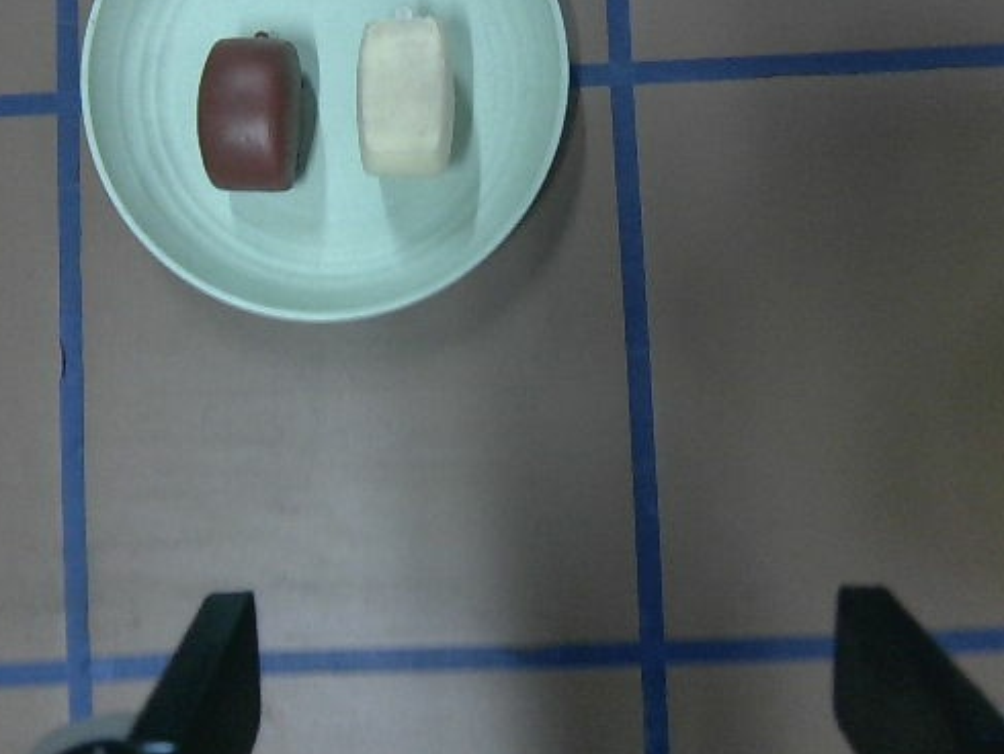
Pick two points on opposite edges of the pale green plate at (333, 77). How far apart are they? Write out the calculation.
Actual size ≈ 20.0 cm
Opposite edges: (82, 77), (566, 77)
Size in the image = 566 - 82 = 484 px
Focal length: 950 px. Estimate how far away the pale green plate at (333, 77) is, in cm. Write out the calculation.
Depth = focal length × actual size / size in the image = 950 × 20.0 / 484 = 39.3 cm
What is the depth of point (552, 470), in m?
0.399
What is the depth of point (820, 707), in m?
0.389
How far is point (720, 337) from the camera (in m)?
0.400
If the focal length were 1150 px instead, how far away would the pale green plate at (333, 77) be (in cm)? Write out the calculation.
Depth = focal length × actual size / size in the image = 1150 × 20.0 / 484 = 47.5 cm
